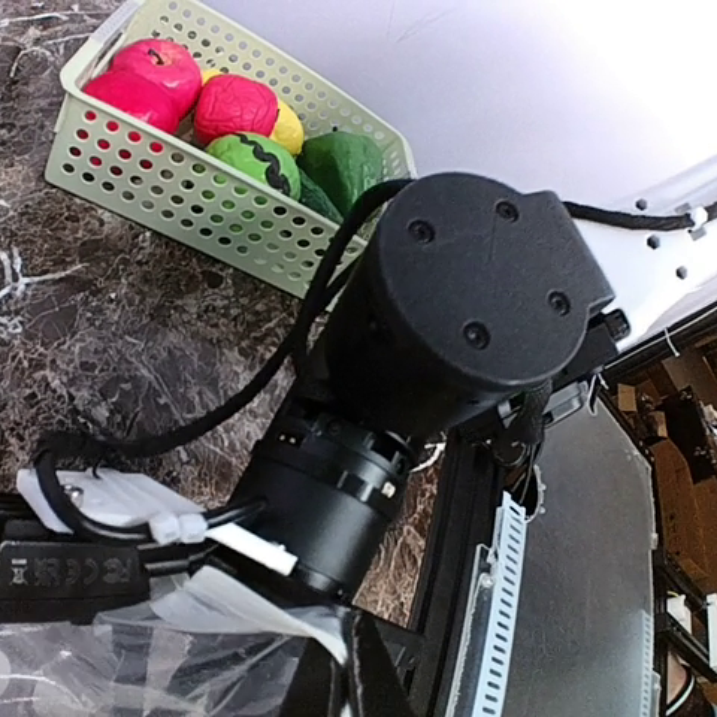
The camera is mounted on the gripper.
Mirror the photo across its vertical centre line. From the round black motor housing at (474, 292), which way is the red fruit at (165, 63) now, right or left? right
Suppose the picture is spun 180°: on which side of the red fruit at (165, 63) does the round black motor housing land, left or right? left
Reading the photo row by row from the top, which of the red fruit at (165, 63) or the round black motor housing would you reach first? the red fruit
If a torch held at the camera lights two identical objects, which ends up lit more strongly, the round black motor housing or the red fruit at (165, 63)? the round black motor housing
